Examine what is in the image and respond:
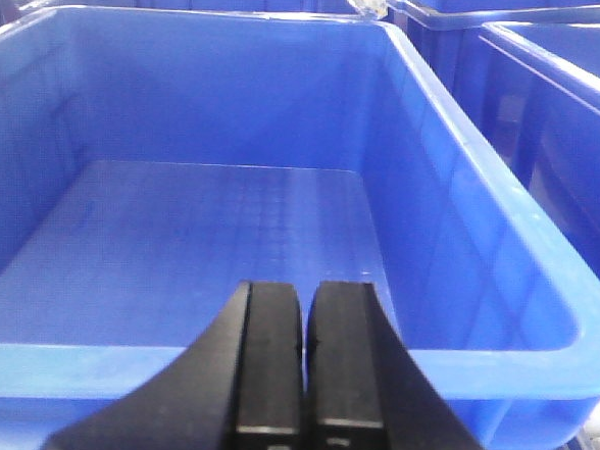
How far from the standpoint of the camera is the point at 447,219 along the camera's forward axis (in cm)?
26.4

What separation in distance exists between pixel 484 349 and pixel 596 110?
201 millimetres

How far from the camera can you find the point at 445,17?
0.540 m

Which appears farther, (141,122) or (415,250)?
(141,122)

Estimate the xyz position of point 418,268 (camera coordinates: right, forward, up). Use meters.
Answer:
(0.073, 0.312, -0.027)

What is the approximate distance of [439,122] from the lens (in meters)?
0.285

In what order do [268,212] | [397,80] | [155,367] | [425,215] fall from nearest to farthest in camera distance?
[155,367], [425,215], [397,80], [268,212]

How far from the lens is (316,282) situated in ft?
1.292

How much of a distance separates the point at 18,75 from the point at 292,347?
14.83 inches

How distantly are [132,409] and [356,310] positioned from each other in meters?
0.050

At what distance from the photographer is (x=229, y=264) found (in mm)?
404

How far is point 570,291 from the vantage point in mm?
158

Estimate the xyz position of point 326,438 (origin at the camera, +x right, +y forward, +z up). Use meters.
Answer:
(0.004, 0.076, -0.031)

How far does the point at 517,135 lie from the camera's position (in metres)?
0.458

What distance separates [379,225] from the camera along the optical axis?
43.9 centimetres

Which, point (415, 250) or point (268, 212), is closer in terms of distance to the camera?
point (415, 250)

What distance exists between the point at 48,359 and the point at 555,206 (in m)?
0.383

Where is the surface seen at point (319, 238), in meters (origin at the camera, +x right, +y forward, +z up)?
(0.017, 0.439, -0.012)

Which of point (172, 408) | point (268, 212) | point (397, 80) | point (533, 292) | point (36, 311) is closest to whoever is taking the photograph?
point (172, 408)

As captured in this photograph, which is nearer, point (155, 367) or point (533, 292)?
point (155, 367)

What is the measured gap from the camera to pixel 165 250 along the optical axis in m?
0.413

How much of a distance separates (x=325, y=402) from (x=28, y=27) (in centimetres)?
41.6

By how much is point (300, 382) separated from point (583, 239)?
1.136 ft
